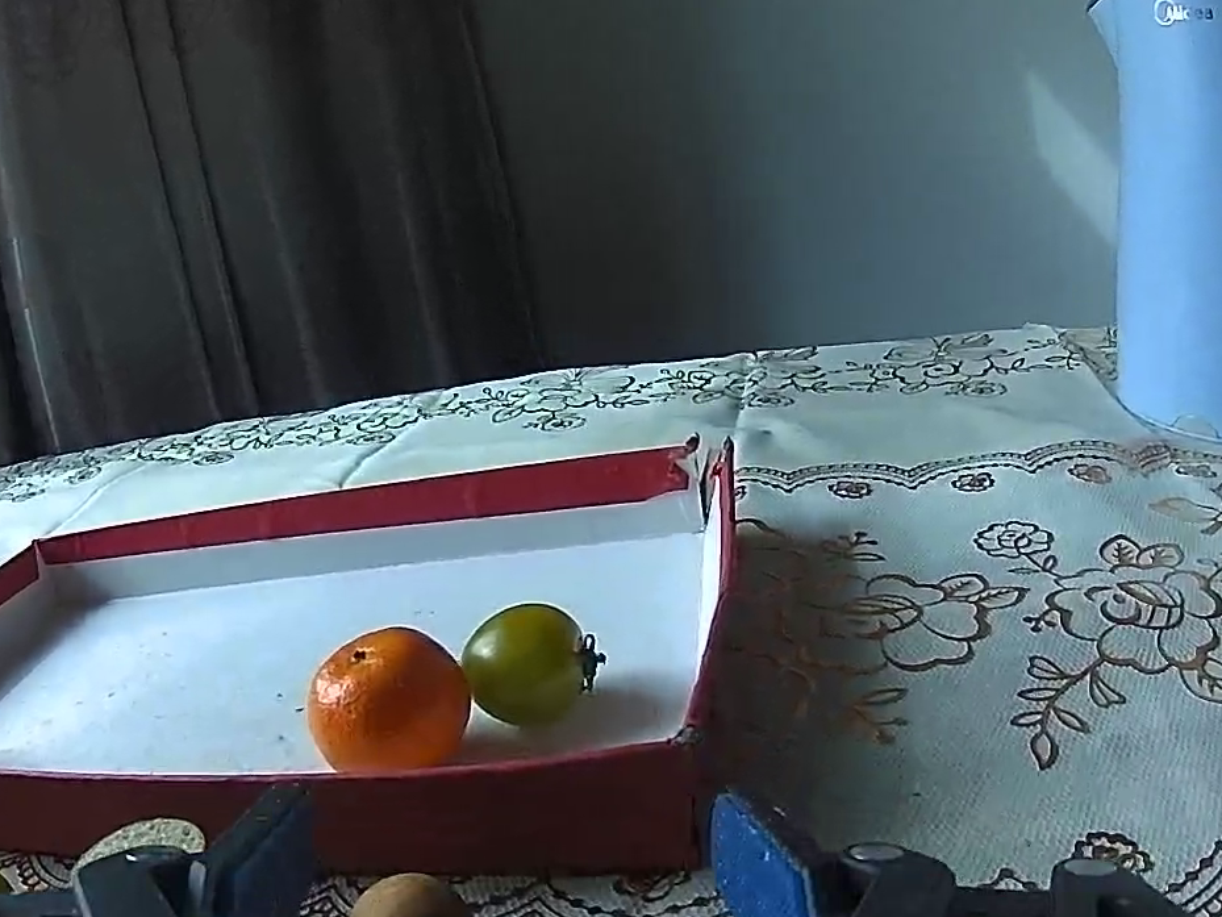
Suppose a sheet of paper hides the photo's right half. Would most of the mandarin seen at (390, 699) be hidden? Format: JSON
Answer: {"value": "no"}
If the left half of the photo were blacked out, could you still see the small brown round fruit seen at (411, 916)? Format: JSON
Answer: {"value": "no"}
